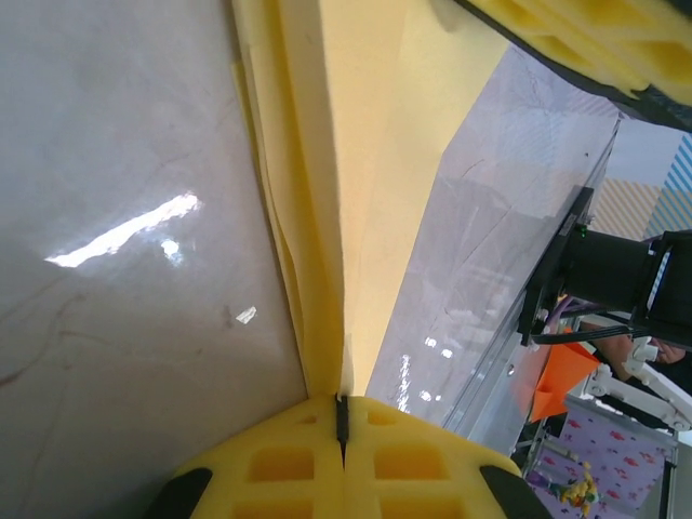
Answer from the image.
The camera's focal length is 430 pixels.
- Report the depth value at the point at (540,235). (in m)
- Close to 0.29 meters.
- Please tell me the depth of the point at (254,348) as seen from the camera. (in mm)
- Close to 70 millimeters.
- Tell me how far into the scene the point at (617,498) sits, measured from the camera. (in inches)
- Approximately 122 inches.
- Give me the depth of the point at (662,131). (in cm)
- About 56 centimeters from the camera.
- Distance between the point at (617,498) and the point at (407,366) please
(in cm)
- It comes to 399 centimeters.
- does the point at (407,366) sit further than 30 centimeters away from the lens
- no
